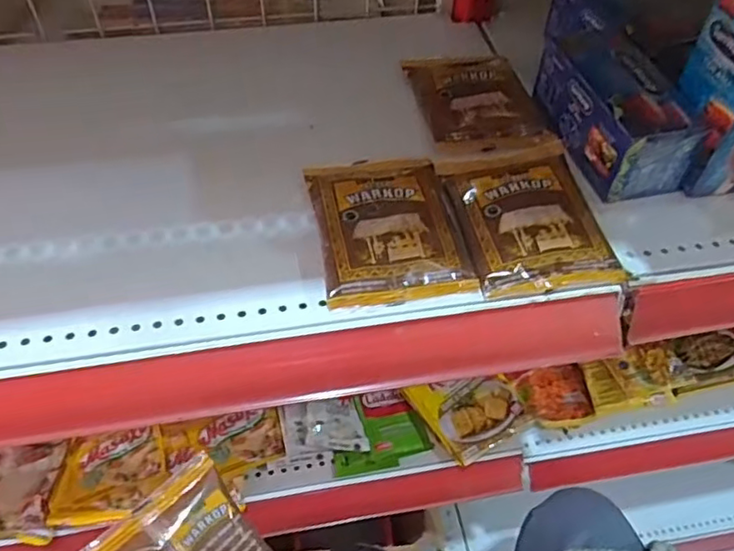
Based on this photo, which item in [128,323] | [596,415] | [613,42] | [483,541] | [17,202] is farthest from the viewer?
[483,541]

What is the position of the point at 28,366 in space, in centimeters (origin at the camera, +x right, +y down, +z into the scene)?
(-19.4, 5.2, 34.3)

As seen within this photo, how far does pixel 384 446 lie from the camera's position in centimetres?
59.1

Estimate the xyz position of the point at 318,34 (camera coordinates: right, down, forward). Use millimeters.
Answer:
(-47, -233, 601)

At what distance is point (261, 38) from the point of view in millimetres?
591

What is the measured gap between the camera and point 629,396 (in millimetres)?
635

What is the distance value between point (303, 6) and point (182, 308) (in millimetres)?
380

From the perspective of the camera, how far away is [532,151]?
17.99 inches

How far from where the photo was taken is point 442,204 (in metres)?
0.42

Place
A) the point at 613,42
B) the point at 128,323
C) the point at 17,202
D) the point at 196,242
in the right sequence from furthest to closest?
1. the point at 17,202
2. the point at 613,42
3. the point at 196,242
4. the point at 128,323

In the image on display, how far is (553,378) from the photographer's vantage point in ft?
2.19

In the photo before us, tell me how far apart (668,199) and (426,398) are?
0.29m

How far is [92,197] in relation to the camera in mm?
551

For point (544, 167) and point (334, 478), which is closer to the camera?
point (544, 167)

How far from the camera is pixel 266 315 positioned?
37.1 cm

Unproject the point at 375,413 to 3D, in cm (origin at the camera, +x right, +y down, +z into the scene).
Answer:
(0.9, 14.3, 61.4)

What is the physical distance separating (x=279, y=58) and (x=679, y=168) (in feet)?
1.23

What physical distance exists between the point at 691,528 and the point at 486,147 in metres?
0.97

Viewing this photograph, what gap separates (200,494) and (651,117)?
367 millimetres

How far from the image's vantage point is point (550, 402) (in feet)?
2.15

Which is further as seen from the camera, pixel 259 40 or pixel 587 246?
pixel 259 40

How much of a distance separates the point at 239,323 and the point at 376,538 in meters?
0.54
